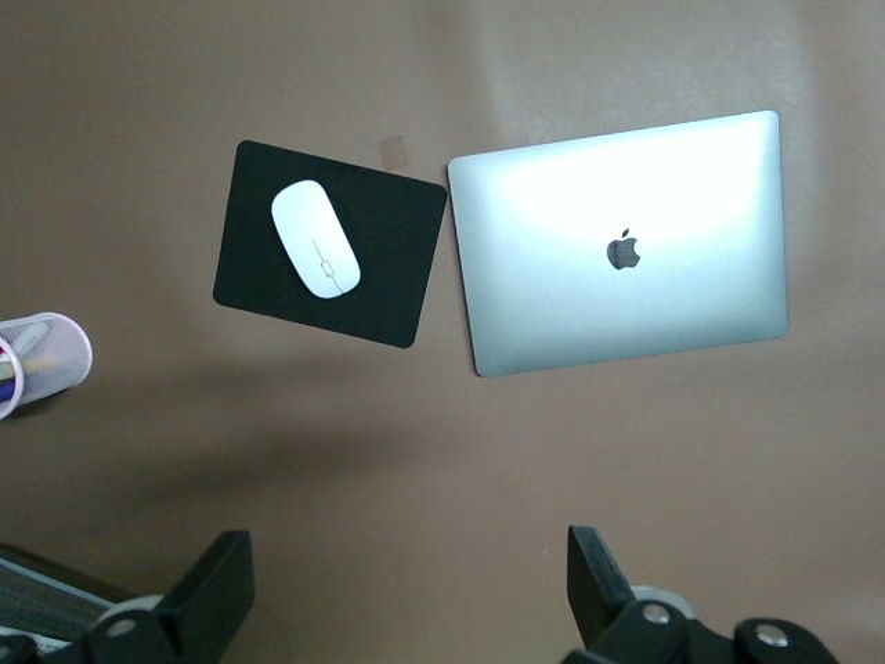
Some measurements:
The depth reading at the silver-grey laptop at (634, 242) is 0.500 m.
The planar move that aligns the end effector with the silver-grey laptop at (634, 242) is 0.185 m right and 0.121 m up.
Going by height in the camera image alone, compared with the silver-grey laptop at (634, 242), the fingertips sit lower.
